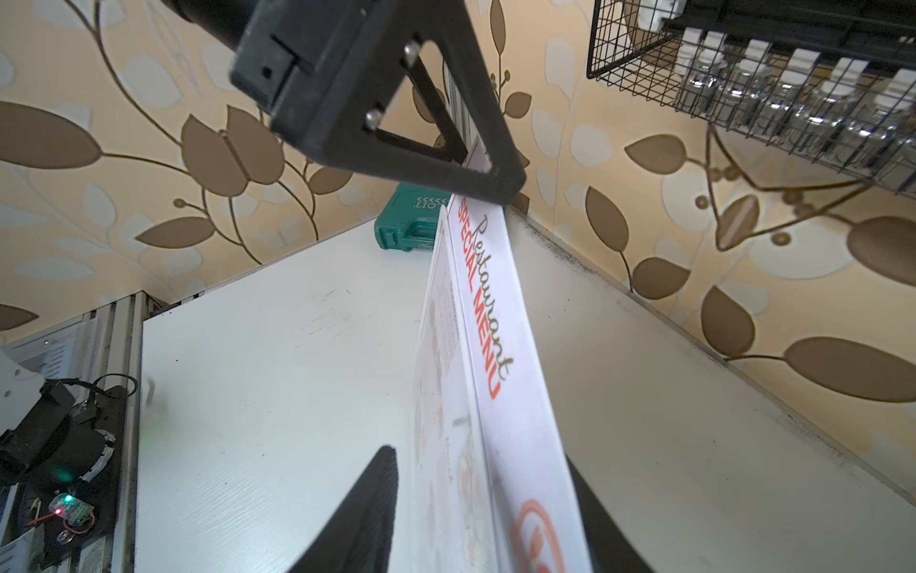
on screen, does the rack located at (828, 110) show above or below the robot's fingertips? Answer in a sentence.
In the image, the rack located at (828, 110) is above the robot's fingertips.
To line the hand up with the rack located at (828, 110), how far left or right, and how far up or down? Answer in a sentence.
To center the rack located at (828, 110) on the tool axis, the gripper moves 20.3 cm right and 8.7 cm up.
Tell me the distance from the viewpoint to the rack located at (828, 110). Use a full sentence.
The distance from the camera to the rack located at (828, 110) comes out to 18.0 cm.
